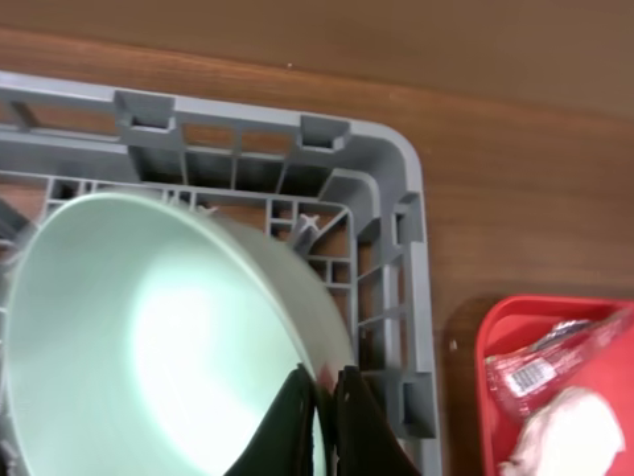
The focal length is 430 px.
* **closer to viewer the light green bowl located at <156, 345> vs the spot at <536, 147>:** the light green bowl located at <156, 345>
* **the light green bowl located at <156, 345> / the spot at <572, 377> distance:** 0.322m
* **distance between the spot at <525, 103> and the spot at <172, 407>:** 0.415m
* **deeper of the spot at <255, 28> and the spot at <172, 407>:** the spot at <255, 28>
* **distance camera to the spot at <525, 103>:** 0.414m
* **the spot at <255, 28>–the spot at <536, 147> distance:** 0.276m
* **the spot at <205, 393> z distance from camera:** 0.142m
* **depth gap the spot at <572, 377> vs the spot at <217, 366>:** 0.186m
